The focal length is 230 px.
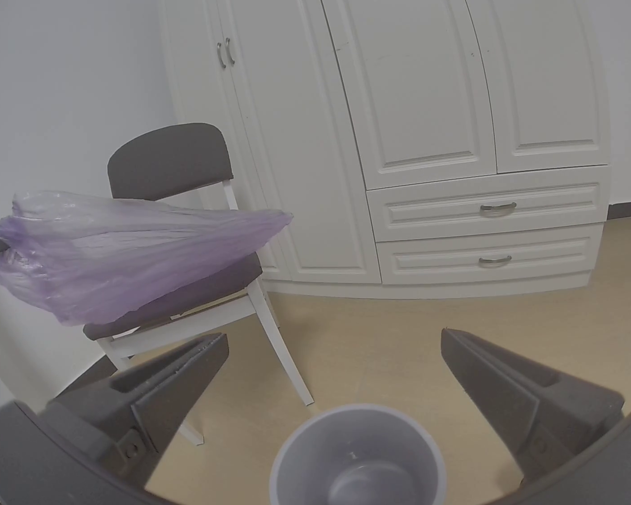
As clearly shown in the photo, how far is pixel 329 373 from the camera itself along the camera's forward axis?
67.1cm

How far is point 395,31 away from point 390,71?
118 mm

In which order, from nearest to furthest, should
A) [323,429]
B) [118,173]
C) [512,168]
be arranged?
1. [323,429]
2. [512,168]
3. [118,173]

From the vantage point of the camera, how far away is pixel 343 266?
2.931 ft

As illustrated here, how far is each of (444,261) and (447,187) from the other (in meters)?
0.253

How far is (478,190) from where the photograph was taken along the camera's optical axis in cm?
55.3

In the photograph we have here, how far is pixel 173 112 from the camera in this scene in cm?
87.4

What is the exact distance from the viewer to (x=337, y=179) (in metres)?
0.726

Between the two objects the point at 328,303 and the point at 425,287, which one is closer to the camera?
the point at 425,287

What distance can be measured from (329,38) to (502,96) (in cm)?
52.0

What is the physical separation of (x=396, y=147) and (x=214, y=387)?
0.957 meters

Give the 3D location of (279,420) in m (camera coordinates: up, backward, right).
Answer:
(-0.455, -0.563, -0.101)

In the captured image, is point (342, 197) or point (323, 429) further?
point (342, 197)

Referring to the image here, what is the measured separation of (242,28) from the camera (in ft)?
1.865

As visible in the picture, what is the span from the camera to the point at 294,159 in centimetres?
75.0

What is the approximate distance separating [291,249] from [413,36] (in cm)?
84.7

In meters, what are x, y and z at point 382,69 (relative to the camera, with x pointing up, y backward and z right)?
(0.499, -0.501, 0.181)

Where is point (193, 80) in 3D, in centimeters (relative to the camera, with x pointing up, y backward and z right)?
(69.5, -74.5, -52.7)

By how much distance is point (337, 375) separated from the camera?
657 millimetres

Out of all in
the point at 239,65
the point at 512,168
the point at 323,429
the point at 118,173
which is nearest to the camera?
the point at 323,429

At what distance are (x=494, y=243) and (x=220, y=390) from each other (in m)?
0.986

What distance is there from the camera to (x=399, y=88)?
20.17 inches

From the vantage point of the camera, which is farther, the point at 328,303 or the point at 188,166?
the point at 328,303
